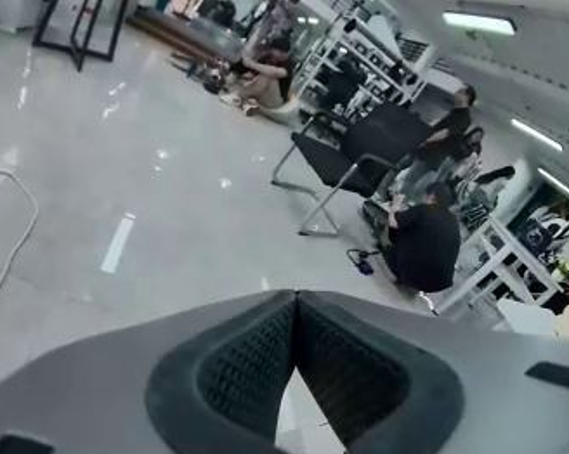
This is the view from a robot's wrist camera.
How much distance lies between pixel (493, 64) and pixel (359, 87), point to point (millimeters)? 2510
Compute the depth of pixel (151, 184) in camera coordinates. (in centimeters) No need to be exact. 122
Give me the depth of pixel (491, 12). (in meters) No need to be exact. 2.10
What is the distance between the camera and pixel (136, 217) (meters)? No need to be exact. 1.05
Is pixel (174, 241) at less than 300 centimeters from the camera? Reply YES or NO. YES
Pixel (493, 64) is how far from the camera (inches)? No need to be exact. 127
